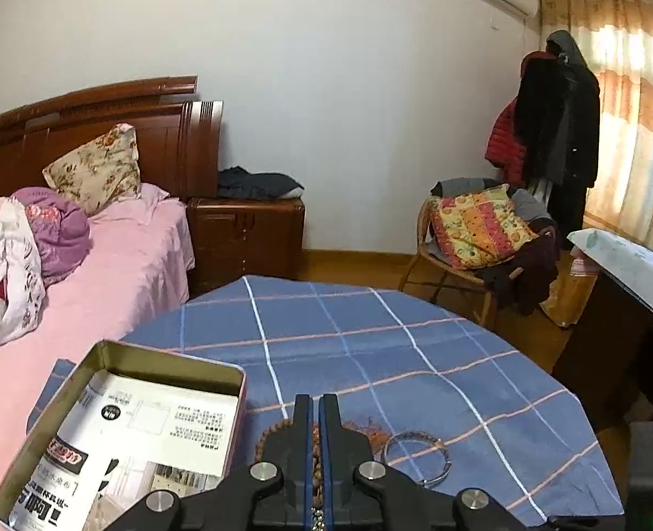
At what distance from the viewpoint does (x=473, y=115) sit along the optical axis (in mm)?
1925

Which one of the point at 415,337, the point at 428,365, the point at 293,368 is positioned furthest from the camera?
the point at 415,337

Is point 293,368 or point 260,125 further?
point 260,125

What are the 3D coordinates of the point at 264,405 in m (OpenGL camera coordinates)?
(-0.058, -0.129, -0.287)

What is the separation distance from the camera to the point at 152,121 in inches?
52.38

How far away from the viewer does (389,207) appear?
207.9cm

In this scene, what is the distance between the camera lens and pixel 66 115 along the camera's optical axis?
1203 mm

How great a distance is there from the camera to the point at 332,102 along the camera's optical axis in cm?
172.8

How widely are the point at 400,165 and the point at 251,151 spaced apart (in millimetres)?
886

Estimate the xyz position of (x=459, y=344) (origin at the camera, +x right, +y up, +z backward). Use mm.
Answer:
(179, -100, -412)

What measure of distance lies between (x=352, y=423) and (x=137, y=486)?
0.645ft

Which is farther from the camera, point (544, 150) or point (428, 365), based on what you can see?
point (544, 150)

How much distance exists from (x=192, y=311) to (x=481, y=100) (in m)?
2.264

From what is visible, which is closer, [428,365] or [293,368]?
[293,368]

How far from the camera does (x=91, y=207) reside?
3.630 feet

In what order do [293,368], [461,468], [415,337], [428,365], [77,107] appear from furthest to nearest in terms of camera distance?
1. [77,107]
2. [415,337]
3. [428,365]
4. [293,368]
5. [461,468]

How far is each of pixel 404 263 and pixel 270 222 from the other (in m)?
1.087

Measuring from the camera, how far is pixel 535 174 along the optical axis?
1.542 m

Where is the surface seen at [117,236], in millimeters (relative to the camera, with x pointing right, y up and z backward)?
(-720, 127, -1000)

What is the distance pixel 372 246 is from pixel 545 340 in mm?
1250

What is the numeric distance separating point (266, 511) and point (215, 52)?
1.918 meters

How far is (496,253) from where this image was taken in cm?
123.2

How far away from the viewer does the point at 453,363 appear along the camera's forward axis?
0.376 meters
